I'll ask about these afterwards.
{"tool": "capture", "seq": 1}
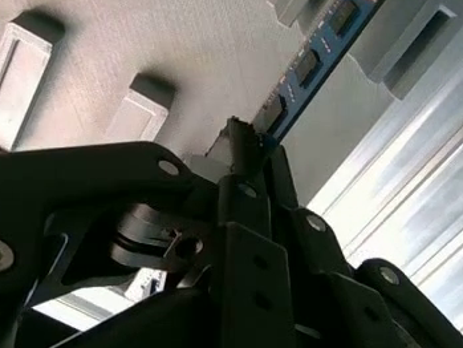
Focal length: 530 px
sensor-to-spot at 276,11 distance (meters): 0.176
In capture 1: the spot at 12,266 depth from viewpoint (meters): 0.074
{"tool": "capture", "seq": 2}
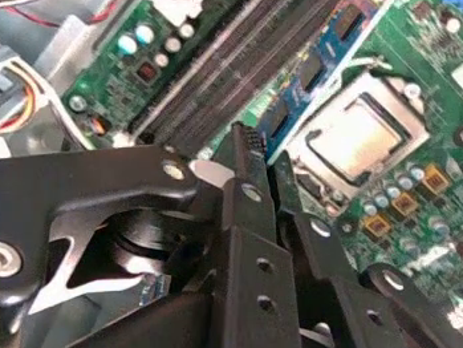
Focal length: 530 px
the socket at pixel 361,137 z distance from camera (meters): 0.256
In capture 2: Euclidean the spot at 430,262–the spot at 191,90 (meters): 0.165
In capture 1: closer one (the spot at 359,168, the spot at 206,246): spot at 206,246
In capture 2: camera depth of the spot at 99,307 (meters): 0.342
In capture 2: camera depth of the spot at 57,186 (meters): 0.094
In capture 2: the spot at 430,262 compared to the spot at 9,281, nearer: spot at 9,281
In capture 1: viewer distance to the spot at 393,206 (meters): 0.235
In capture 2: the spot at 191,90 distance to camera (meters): 0.245
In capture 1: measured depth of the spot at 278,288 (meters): 0.091
